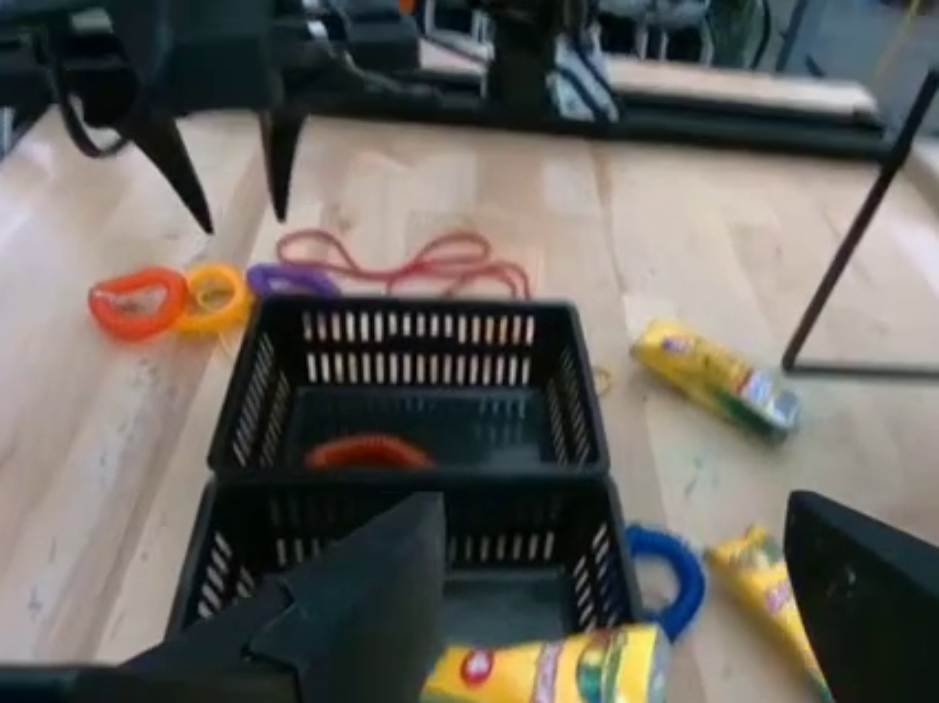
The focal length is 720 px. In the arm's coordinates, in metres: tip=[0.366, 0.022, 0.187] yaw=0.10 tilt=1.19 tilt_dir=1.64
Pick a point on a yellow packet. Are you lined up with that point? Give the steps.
Yellow packet: pixel (552, 684)
Where the gripper would land if lowered straight down: below the image
Error right in the image ≈ 0.004 m
Error up in the image ≈ 0.036 m
Image right, in the arm's axes = (cos(yaw), sin(yaw)) = (cos(0.10), sin(0.10)) = (0.995, 0.100)
Image up, in the arm's axes = (-sin(yaw), cos(yaw)) = (-0.100, 0.995)
Move = error right × image right + error up × image up = 0.004 × (0.995, 0.100) + 0.036 × (-0.100, 0.995) = (0.000, 0.036) m
New position = tip + move = (0.366, 0.022) + (0.000, 0.036) = (0.366, 0.058) m
Distance to move = √(0.000² + 0.036²) = 0.036 m
Lined up (within 0.02 m)? 0.036 ≥ 0.02, so no
